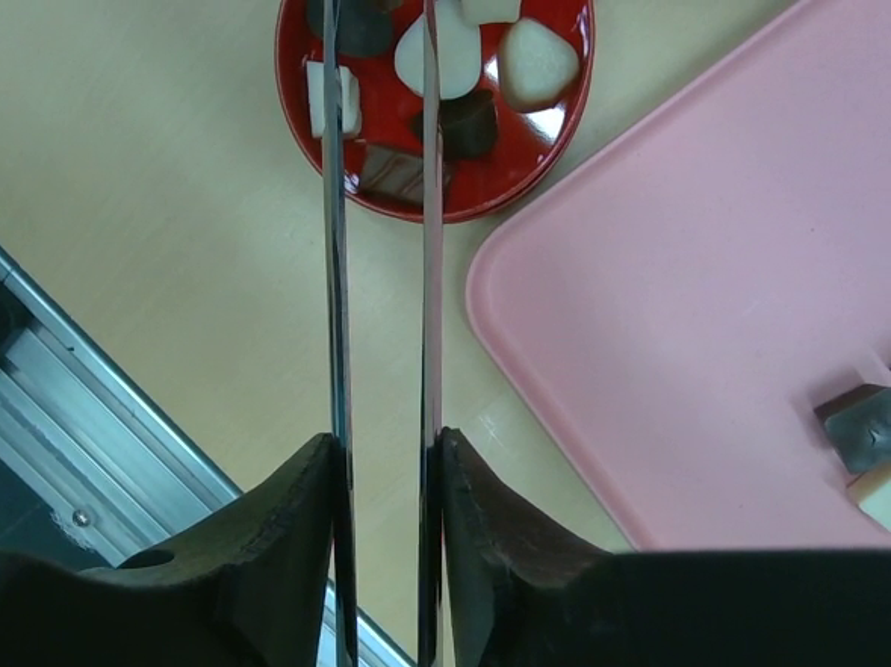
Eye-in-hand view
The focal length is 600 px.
the chocolate at pixel (469, 117) forward distance from tips along the tool axis = 0.125m
lateral gap from the jaws to the pink tray at pixel (690, 294) = 0.118m right
gripper advance needed to reach the pink tray at pixel (690, 294) = 0.093m
tool tip to the white block at pixel (313, 68) along axis = 0.138m
left or right from the gripper to the white block at pixel (313, 68) = left
